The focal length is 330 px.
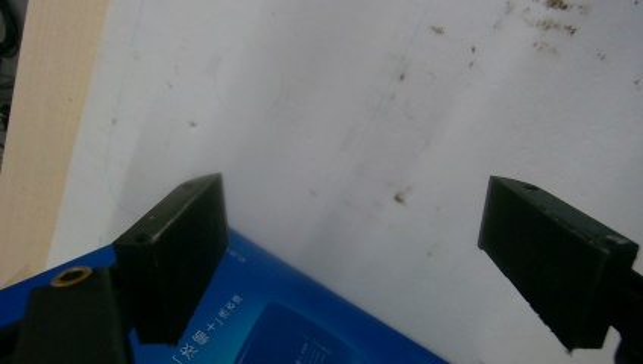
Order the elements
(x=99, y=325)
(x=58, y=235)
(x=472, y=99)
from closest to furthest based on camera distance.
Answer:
(x=99, y=325) < (x=472, y=99) < (x=58, y=235)

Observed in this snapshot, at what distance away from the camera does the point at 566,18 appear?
0.572 feet

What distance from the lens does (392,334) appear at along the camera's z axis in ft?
0.74

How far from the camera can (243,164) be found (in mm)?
236

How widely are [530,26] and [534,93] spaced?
3.6 centimetres

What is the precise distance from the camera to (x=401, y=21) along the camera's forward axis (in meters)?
0.19

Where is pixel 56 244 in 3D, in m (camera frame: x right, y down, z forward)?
(-0.240, 0.057, 0.296)

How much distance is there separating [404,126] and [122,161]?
0.716 feet

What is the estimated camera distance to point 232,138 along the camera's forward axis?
234 millimetres

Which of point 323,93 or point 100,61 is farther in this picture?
point 100,61

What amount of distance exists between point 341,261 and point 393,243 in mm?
39

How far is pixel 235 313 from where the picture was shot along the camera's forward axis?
0.18 metres

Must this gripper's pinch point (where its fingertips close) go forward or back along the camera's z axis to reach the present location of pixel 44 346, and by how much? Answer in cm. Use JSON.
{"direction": "back", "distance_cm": 6.4}

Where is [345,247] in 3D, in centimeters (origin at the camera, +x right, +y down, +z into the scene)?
(1.6, 4.6, 23.0)

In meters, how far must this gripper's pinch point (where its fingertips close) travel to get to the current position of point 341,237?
0.12

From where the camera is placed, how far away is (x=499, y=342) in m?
0.22

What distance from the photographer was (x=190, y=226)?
8.1 centimetres

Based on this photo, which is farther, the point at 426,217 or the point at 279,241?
the point at 279,241

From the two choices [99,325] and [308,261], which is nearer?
[99,325]

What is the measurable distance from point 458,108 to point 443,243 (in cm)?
8.6

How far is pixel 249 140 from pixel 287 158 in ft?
0.10

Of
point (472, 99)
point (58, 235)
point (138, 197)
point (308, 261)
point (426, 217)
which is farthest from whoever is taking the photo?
point (58, 235)

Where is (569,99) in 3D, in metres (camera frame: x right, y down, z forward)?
(0.138, -0.046, 0.181)

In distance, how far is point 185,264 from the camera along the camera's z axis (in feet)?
0.26

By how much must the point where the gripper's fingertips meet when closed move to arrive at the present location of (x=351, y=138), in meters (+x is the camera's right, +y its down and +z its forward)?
(0.009, -0.036, 0.101)

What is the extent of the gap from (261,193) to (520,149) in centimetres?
16.9

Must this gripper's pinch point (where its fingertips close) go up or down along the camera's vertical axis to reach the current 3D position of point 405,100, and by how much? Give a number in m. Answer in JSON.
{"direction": "up", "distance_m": 0.057}
